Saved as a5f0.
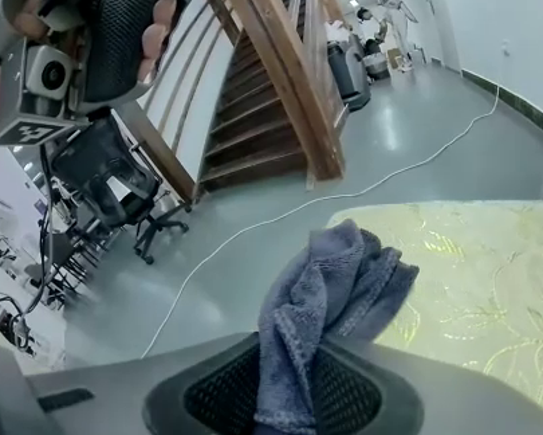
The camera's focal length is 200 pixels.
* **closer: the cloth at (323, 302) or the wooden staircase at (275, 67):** the cloth
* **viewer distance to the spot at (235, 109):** 190.6 centimetres
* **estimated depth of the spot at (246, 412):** 7.2 centimetres
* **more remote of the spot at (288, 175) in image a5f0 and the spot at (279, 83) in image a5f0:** the spot at (288, 175) in image a5f0
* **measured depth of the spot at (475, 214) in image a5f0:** 11.5 centimetres
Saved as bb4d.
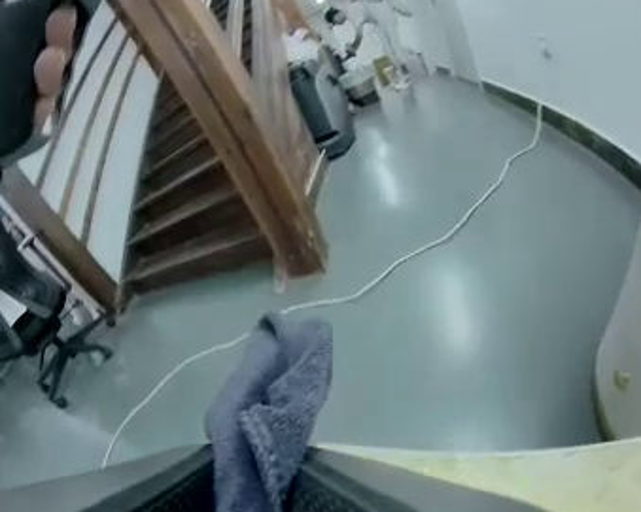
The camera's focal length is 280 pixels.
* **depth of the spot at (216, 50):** 68.3 centimetres
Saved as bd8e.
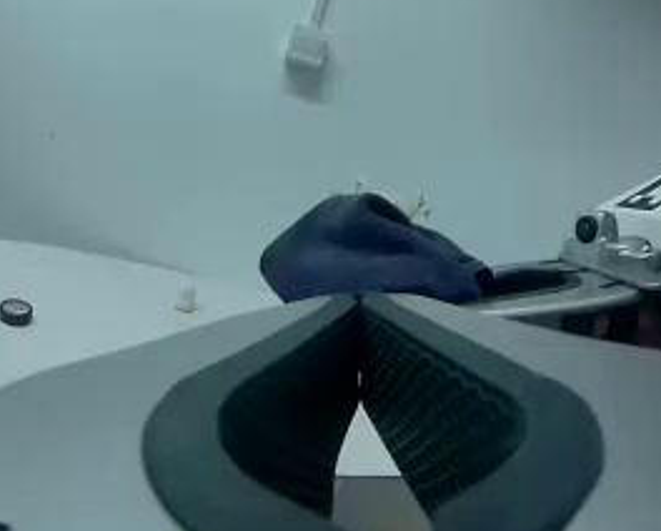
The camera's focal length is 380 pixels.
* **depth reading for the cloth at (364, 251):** 20.5 centimetres
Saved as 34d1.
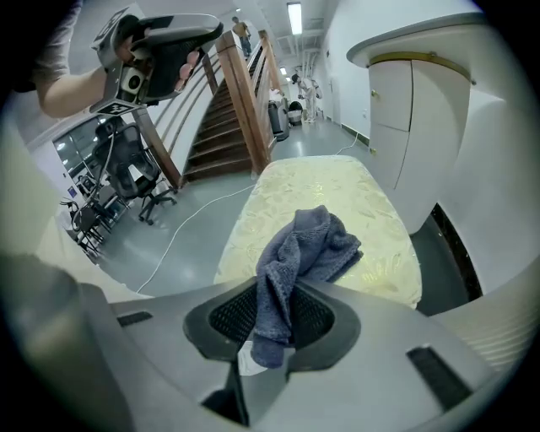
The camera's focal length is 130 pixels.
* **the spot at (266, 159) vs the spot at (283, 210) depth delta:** 95.7 centimetres
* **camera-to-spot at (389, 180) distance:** 39.5 centimetres
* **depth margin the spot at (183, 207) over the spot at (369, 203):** 102.8 centimetres
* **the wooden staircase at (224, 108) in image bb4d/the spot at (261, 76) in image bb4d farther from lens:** the spot at (261, 76) in image bb4d
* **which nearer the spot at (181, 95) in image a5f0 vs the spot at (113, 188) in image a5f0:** the spot at (113, 188) in image a5f0
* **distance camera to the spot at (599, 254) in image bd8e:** 20.2 centimetres
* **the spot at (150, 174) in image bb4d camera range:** 183.5 centimetres
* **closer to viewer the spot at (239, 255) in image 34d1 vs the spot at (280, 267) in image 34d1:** the spot at (280, 267) in image 34d1
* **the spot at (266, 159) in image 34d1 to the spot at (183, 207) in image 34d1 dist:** 99.2 centimetres
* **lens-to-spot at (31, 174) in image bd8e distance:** 75.5 centimetres
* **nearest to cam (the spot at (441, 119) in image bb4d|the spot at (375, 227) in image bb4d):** the spot at (375, 227) in image bb4d
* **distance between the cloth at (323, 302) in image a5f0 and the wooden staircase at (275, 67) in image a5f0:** 99.5 centimetres
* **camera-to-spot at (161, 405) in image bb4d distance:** 79.0 centimetres
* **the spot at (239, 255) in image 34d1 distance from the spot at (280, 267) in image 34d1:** 8.4 centimetres
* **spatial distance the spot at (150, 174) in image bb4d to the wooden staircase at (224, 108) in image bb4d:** 143.1 centimetres
